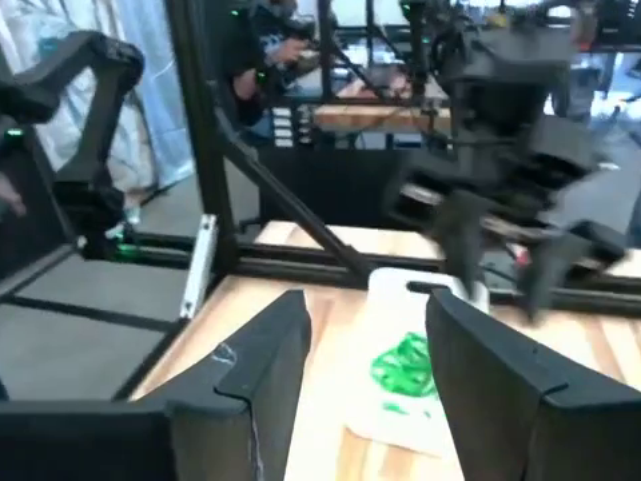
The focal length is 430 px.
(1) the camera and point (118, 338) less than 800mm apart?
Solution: no
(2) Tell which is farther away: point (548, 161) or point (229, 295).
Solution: point (229, 295)
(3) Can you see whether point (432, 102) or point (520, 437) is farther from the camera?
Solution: point (432, 102)
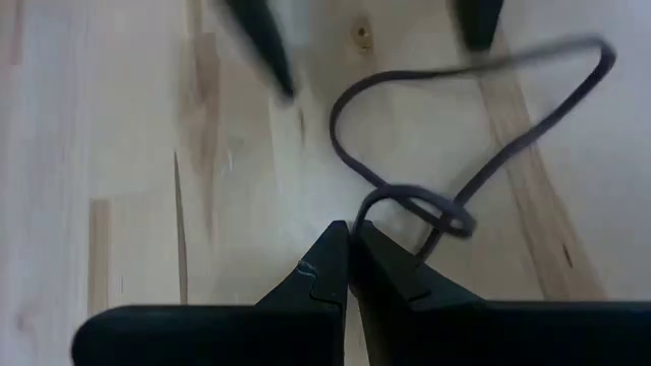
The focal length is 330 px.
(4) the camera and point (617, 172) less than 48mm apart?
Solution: no
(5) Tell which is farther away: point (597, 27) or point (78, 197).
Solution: point (78, 197)
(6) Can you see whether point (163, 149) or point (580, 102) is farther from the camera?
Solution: point (163, 149)
